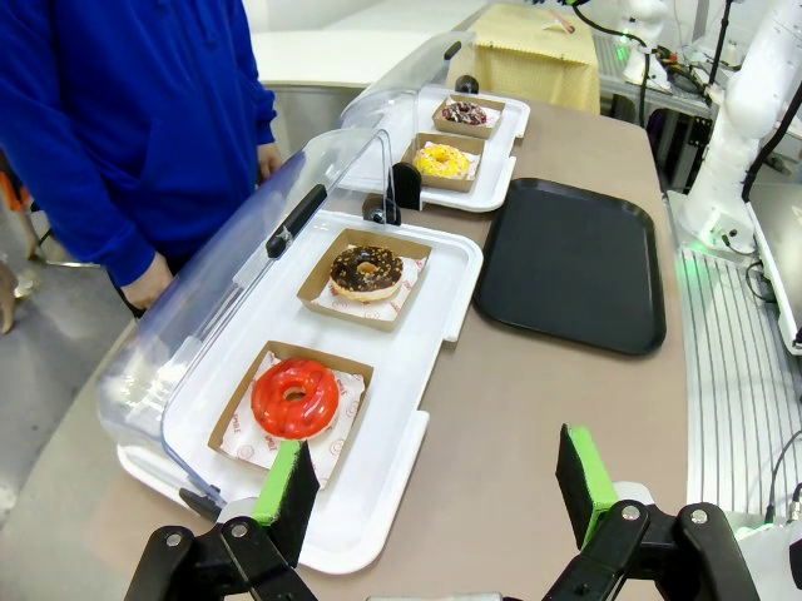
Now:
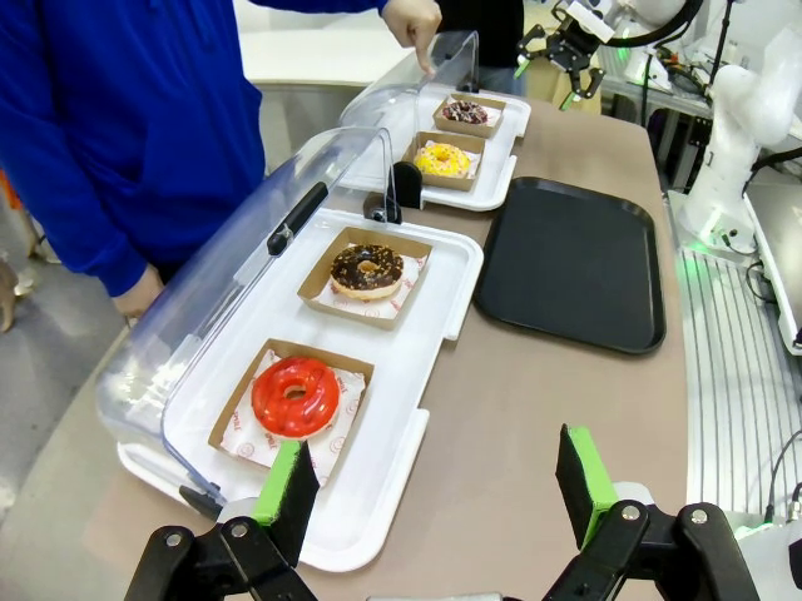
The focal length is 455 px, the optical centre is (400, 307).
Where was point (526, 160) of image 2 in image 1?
[526, 161]
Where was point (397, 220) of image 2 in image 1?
[397, 222]
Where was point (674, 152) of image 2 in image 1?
[674, 152]
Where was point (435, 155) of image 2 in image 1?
[434, 157]
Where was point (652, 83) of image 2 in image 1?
[651, 83]
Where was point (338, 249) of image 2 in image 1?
[338, 251]
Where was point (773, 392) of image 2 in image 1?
[773, 392]
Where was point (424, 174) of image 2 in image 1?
[423, 175]
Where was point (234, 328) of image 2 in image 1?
[234, 330]
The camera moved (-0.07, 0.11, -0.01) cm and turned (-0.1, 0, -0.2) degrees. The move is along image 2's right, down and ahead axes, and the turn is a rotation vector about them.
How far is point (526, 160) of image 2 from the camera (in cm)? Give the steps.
Match in image 1: (526, 161)
Lens distortion: too large to triangulate
Depth by eye ≈ 81.9 cm
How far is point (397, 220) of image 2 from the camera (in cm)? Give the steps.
Match in image 1: (397, 222)
Lens distortion: small
Without the rotation = (397, 222) rotated by (0.1, 0, 0.2) degrees = (397, 221)
Parallax in y = 221 - 220 = 1 px, too small to triangulate
Depth by eye ≈ 63.7 cm
